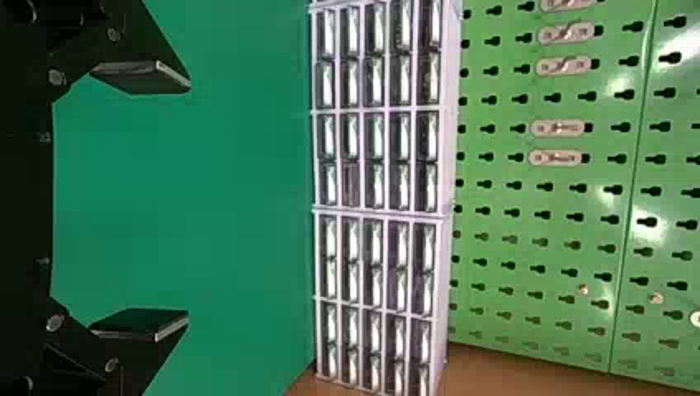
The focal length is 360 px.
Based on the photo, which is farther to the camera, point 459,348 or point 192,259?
point 459,348

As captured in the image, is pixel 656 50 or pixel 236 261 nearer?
pixel 236 261

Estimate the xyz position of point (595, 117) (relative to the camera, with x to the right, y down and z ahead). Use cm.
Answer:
(39.5, -13.6, 57.2)

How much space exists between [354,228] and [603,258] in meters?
0.425

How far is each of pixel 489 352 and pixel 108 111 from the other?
770 mm

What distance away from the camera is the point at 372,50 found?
54.5 centimetres

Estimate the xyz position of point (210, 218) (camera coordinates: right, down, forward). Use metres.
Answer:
(-0.165, 0.020, 0.416)

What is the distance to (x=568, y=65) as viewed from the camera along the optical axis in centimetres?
57.5

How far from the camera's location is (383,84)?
21.50 inches

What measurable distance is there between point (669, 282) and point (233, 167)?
0.692 metres

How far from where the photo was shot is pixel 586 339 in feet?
2.051

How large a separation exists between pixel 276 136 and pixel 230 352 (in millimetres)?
303

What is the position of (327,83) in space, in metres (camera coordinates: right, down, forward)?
(-0.039, -0.192, 0.579)

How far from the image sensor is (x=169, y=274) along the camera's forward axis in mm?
366

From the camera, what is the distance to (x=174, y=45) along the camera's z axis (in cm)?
36.3

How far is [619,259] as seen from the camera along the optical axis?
0.587 metres

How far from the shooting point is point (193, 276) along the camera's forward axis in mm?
397

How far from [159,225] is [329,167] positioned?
30.4cm

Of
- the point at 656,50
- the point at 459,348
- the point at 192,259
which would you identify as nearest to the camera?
the point at 192,259

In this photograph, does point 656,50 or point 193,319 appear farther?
point 656,50

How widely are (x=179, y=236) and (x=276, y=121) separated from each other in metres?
0.228

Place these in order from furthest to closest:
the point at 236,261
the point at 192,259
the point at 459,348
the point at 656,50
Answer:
1. the point at 459,348
2. the point at 656,50
3. the point at 236,261
4. the point at 192,259

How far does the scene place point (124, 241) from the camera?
321 millimetres
